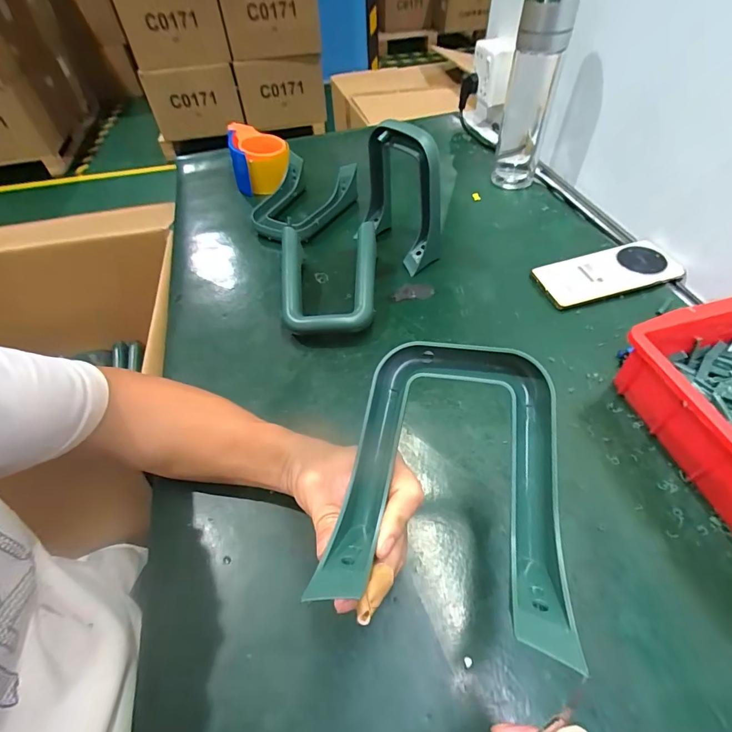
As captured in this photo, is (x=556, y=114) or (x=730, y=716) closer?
(x=730, y=716)

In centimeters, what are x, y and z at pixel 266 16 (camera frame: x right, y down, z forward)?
(-45.9, -161.8, 182.5)

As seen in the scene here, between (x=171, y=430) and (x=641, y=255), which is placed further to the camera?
(x=641, y=255)

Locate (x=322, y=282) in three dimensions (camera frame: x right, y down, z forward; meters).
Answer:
(-0.059, -0.115, 0.543)

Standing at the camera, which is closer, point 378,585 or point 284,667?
point 378,585

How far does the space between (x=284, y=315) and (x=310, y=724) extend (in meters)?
0.356

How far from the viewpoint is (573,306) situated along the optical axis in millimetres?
475

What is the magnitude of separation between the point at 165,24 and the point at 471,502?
2491 millimetres

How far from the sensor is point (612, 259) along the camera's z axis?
50.4cm

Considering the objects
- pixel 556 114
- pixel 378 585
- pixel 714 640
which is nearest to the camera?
pixel 378 585

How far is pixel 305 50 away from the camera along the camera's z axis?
82.36 inches

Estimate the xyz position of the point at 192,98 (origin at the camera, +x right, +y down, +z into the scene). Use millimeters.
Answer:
(-884, -1367, 2015)

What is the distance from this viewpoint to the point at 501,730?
0.183 m

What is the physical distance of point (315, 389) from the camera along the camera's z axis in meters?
0.423

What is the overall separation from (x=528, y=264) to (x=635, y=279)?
125 mm

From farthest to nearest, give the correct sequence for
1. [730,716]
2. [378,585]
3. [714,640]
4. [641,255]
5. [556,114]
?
[556,114] → [641,255] → [714,640] → [730,716] → [378,585]

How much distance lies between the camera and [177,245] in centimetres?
63.0

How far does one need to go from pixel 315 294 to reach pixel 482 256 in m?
0.240

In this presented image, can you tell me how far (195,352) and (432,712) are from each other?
0.409 metres

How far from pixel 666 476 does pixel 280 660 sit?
1.132 feet

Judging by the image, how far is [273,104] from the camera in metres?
2.270

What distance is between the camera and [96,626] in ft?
0.982

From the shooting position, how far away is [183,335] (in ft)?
1.632
